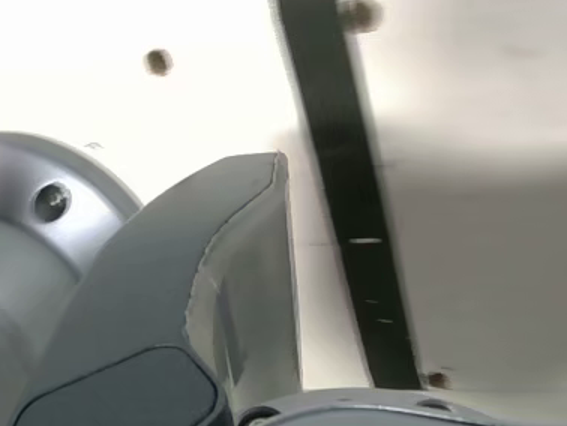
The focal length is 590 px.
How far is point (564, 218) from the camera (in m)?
0.17
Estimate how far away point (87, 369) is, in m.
0.07
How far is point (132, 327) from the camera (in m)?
0.08
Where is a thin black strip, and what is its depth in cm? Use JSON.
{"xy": [312, 33], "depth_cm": 16.5}
